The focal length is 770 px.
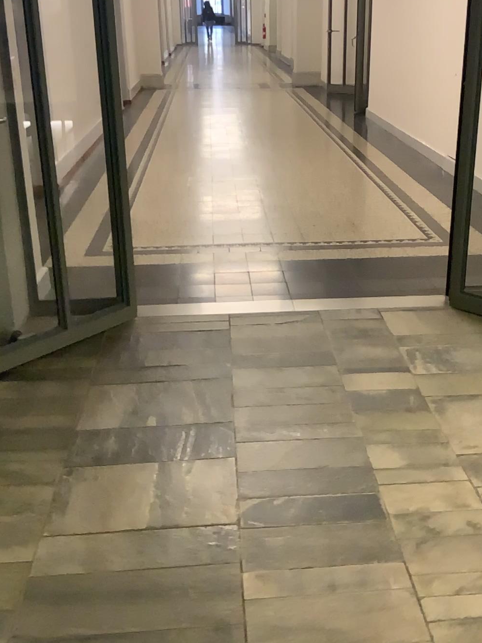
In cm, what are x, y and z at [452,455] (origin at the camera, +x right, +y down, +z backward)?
(73, 46, -267)

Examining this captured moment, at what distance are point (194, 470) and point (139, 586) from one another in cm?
56

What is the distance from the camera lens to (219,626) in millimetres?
1992

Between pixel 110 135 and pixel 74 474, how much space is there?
1.64 m

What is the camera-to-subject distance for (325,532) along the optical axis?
7.62 feet

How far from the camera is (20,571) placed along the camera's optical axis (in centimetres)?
221

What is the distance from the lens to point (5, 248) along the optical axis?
11.6 feet

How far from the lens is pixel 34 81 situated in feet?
11.9

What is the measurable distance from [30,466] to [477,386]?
1740 mm

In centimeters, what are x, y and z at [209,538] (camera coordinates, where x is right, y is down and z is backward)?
(-9, 63, -231)

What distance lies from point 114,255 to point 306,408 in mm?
1260

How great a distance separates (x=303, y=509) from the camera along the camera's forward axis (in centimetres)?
243

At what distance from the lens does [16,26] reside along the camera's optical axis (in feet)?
11.4

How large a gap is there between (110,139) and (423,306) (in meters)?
1.75

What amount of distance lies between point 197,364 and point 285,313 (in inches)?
26.9

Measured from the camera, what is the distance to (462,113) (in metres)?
3.60

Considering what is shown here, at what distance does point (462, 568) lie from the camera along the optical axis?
7.04 feet

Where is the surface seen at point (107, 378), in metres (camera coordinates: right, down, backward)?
(-0.55, 0.24, -3.24)

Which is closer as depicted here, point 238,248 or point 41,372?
point 41,372
